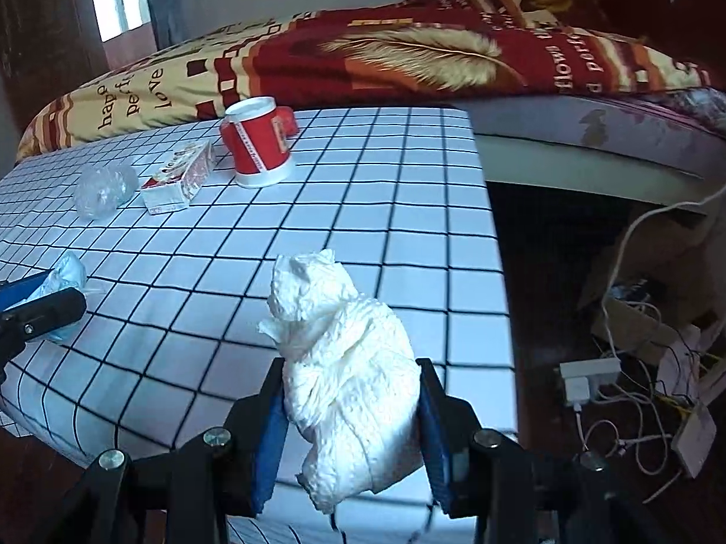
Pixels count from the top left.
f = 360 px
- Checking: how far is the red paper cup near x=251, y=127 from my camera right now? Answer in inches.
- Roughly 12.6 inches from the viewpoint.
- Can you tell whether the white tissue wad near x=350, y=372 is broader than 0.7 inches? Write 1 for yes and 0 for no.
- 1
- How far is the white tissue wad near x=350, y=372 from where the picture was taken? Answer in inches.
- The camera is 3.7 inches from the white tissue wad near x=350, y=372.
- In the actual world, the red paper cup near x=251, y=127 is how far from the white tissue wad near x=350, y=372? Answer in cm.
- Best guess: 29.8 centimetres.
